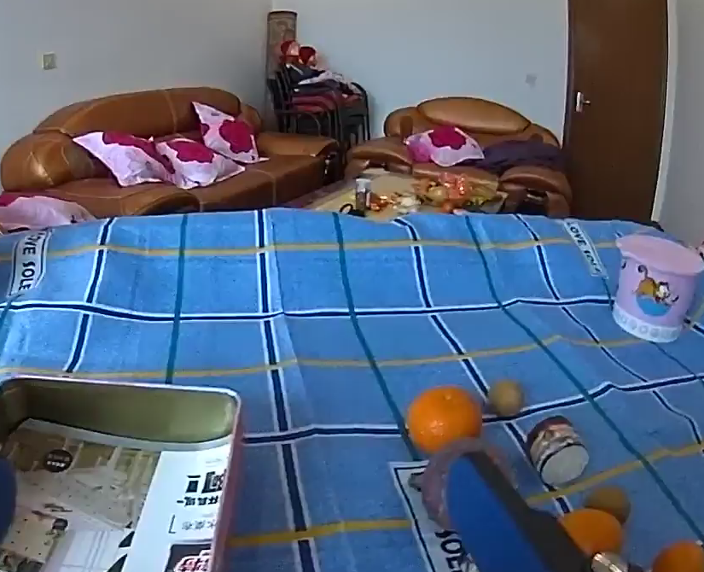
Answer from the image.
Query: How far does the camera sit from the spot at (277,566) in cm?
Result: 21.9cm.
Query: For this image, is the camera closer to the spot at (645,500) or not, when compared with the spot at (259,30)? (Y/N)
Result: Y.
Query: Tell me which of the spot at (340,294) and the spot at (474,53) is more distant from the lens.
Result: The spot at (474,53).
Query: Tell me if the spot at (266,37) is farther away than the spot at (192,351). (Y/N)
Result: Y.
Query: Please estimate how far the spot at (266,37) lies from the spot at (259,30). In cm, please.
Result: 14.1cm.
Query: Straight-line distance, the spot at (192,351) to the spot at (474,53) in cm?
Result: 416.2cm.
